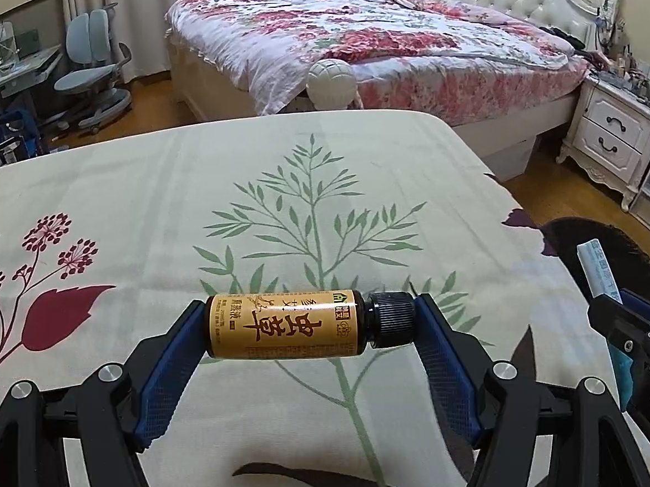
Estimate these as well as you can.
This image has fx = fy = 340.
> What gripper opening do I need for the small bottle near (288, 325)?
22 mm
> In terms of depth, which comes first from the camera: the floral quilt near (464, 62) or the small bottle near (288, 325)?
the small bottle
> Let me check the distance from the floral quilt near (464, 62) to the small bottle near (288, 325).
925 mm
